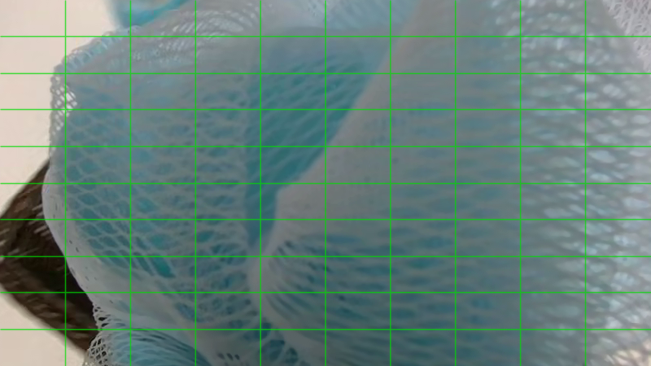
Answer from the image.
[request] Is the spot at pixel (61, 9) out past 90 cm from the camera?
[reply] no
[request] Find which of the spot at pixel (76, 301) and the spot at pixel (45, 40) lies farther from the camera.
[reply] the spot at pixel (45, 40)
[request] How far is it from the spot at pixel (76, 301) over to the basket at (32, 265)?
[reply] 3.2 cm
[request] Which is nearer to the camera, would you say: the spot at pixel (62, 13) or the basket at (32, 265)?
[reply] the basket at (32, 265)
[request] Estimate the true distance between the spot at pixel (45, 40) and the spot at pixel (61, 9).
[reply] 4.6 cm
